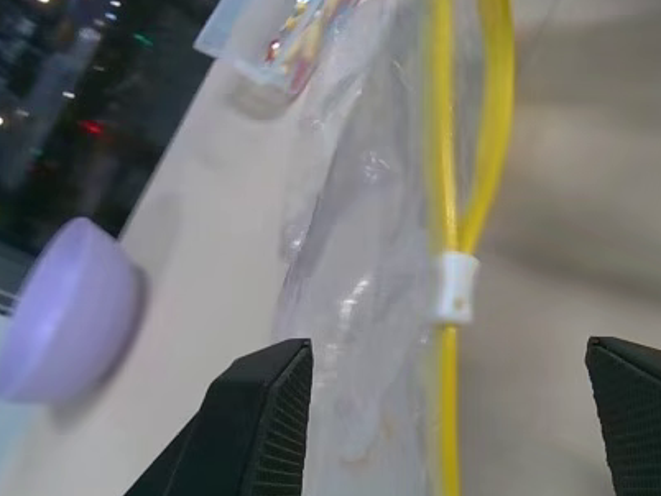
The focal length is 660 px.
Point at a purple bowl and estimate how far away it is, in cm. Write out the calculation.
Location: (73, 319)
Opposite edges: (38, 401), (109, 235)
Size in the image = sqrt((109 - 38)^2 + (401 - 235)^2) = 181 px
Actual size ≈ 11.5 cm
Depth = focal length * actual size / size in the image = 660 * 11.5 / 181 = 41.9 cm
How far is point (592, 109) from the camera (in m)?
0.20
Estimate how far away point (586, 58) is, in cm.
21.6
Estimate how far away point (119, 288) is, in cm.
42.1
